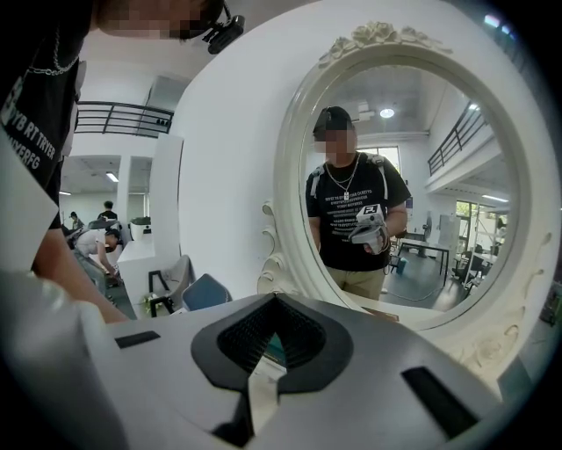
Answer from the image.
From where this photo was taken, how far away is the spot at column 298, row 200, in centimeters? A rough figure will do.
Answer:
27 centimeters
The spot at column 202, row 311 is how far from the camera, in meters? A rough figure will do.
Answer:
0.07 meters
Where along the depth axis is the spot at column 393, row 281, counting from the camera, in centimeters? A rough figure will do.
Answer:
198 centimeters
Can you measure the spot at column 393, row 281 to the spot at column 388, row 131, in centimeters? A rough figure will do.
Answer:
360 centimeters
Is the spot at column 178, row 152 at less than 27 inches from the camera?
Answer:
no
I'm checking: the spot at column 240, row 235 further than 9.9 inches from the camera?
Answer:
yes
